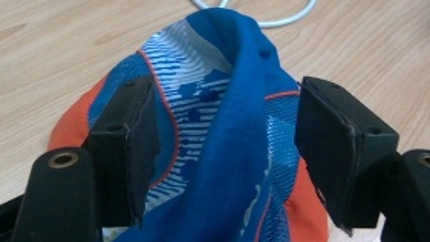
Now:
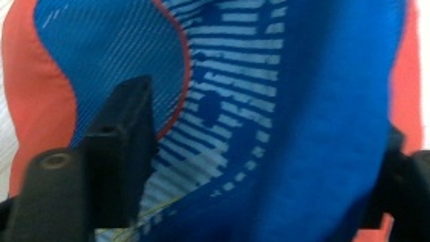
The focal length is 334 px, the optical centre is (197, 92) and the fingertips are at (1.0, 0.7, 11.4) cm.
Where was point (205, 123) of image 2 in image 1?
[183, 178]
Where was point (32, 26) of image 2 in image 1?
[86, 114]
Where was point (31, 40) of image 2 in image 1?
[81, 122]
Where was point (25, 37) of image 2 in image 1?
[78, 120]
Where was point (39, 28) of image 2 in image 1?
[89, 116]
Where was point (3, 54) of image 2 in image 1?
[56, 132]
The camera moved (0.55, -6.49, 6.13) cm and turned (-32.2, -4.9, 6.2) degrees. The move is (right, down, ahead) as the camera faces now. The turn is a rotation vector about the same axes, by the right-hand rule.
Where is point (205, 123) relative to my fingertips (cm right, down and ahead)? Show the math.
Same point in image 1: (183, 178)
Lens distortion: small
Corrected for the turn = (183, 178) rotated by (32.2, 4.9, -6.2) degrees = (211, -15)
Parallax in y = -15 − 123 = -138 px
Pixels from centre = -15 − 92 = -107 px
Depth = (focal length × move down − pixels from centre × move ahead) / parallax = (334 × (-6.49) − (-107) × 6.13) / (-138) = (-2167.66 − (-655.91)) / (-138) = -1511.75 / (-138) = 11.0 cm
Right of the camera = (x − centre x) × depth / focal length = (205 − 197) × 11.0 / 334 = 0.3 cm
Down from the camera = (y − centre y) × depth / focal length = (123 − 92) × 11.0 / 334 = 1.0 cm
Offset = (right, down, depth) − fingertips = (0.3, 1.0, 11.0) − (1.0, 0.7, 11.4) = (-0.7, 0.3, -0.4) cm
Between the fingers? yes
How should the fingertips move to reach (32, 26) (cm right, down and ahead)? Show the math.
Same point in image 1: (86, 114)
Lens distortion: small
Corrected for the turn = (86, 114) rotated by (32.2, 4.9, -6.2) degrees = (98, -74)
Parallax in y = -74 − 26 = -100 px
Pixels from centre = -74 − 92 = -166 px
Depth = (focal length × move down − pixels from centre × move ahead) / parallax = (334 × (-6.49) − (-166) × 6.13) / (-100) = (-2167.66 − (-1017.58)) / (-100) = -1150.08 / (-100) = 11.5 cm
Right of the camera = (x − centre x) × depth / focal length = (32 − 197) × 11.5 / 334 = -5.7 cm
Down from the camera = (y − centre y) × depth / focal length = (26 − 92) × 11.5 / 334 = -2.3 cm
Offset = (right, down, depth) − fingertips = (-5.7, -2.3, 11.5) − (1.0, 0.7, 11.4) = (-6.7, -3.0, 0.1) cm
Between the fingers? no
